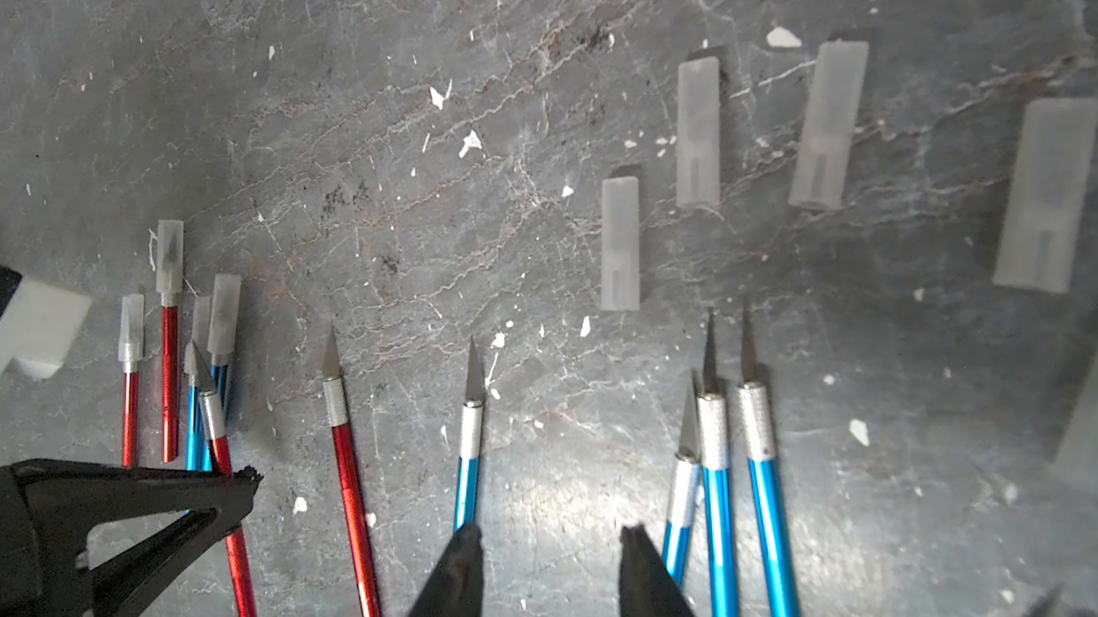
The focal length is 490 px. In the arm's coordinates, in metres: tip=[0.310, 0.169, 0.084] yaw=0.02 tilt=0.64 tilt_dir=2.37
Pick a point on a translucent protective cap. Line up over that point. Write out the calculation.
Translucent protective cap: pixel (839, 72)
Spot straight below the gripper: (664, 429)
Offset right in the image ≈ 0.048 m
Offset up in the image ≈ 0.098 m
Image right, in the arm's axes = (cos(yaw), sin(yaw)) = (cos(0.02), sin(0.02)) = (1.000, 0.020)
Image up, in the arm's axes = (-sin(yaw), cos(yaw)) = (-0.020, 1.000)
Move = offset right · image right + offset up · image up = 0.048 · (1.000, 0.020) + 0.098 · (-0.020, 1.000) = (0.046, 0.099) m
Goal = tip + move = (0.310, 0.169) + (0.046, 0.099) = (0.356, 0.268) m
Distance to move = √(0.046² + 0.099²) = 0.109 m
Lined up to begin with (within 0.02 m)? 0.109 ≥ 0.02, so no
